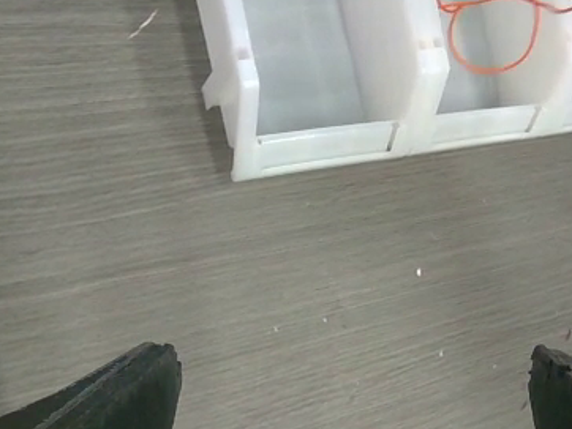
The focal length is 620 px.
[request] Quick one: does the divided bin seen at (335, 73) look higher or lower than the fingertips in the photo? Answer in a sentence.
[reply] In the photo, the divided bin seen at (335, 73) appears higher than the fingertips.
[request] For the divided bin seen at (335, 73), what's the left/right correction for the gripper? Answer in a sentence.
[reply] The left/right gap between the gripper fingers and the divided bin seen at (335, 73) measures 15 millimeters to the left.
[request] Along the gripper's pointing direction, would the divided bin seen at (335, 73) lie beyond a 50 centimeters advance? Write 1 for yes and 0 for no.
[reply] 0
